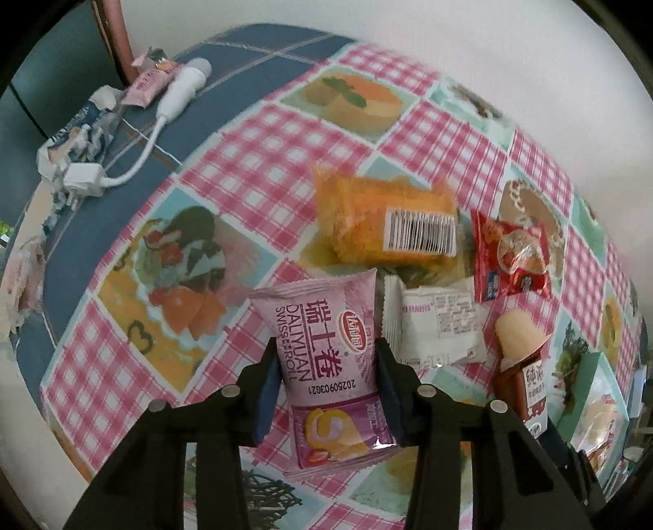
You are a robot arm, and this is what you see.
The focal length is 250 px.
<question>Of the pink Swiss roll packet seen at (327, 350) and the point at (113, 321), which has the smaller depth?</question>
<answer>the pink Swiss roll packet seen at (327, 350)</answer>
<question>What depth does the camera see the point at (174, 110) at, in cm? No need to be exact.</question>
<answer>18 centimeters</answer>
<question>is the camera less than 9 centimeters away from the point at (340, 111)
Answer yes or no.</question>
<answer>no</answer>
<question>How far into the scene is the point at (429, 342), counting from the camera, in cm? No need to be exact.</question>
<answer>14 centimeters</answer>
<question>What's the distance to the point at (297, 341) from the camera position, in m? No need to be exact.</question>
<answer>0.10 meters</answer>
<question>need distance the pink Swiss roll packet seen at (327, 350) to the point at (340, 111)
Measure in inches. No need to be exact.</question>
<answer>9 inches</answer>
